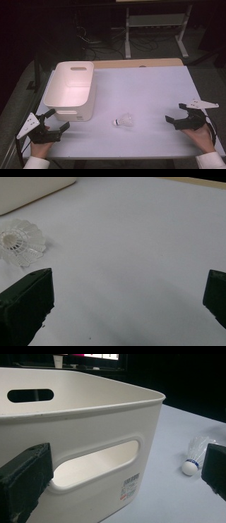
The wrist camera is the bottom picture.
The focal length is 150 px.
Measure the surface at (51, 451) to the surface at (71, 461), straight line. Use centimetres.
19.7 cm

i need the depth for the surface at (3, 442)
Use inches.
It's 3.1 in away.

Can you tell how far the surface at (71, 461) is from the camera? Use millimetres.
286 mm or so.

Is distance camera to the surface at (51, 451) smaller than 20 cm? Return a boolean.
True

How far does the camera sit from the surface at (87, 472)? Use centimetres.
About 26.5 cm.

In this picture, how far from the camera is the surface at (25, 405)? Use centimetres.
Depth: 30.1 cm.

